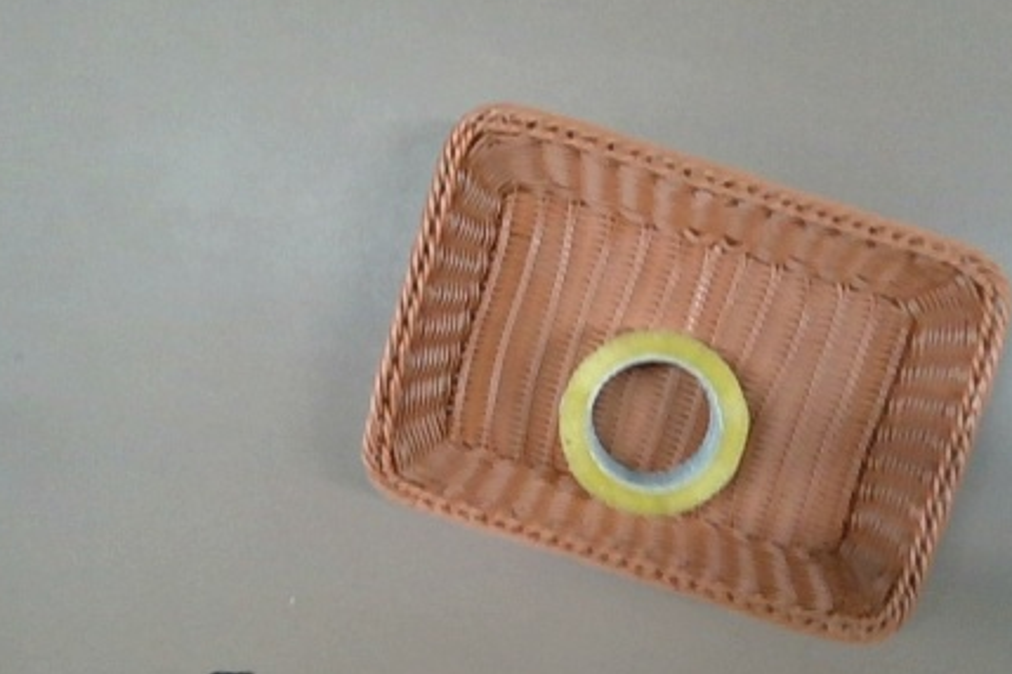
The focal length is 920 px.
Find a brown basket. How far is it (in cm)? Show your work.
Pixel: (569, 234)
Endpoints: (405, 284), (963, 462)
Apparent size = √((963 − 405)² + (462 − 284)²) = 586 px
Real size ≈ 34.6 cm
Depth = focal length × real size / apparent size = 920 × 34.6 / 586 = 54.3 cm
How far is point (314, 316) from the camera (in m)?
0.613
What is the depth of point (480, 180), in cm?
56.5
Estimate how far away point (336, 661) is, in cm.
63.0
